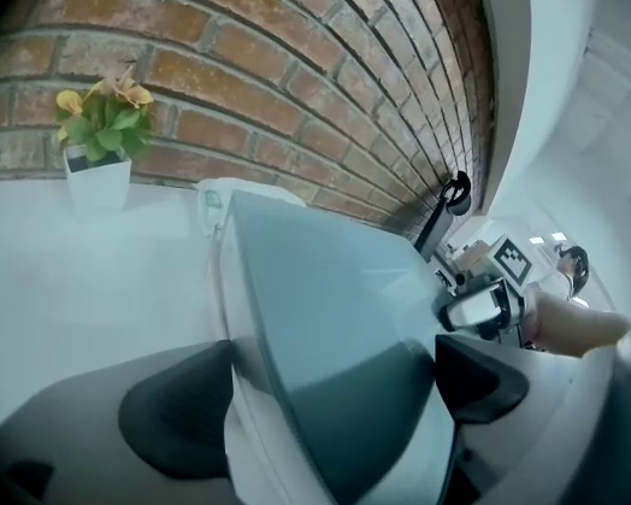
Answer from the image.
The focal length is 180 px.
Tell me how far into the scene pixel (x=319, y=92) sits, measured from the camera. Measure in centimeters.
23.3
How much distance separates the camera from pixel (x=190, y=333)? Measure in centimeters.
13.4
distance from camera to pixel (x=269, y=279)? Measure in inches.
2.9
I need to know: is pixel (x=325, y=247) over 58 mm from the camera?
yes
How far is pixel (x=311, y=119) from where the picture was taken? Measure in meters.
0.267
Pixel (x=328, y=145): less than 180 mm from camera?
no
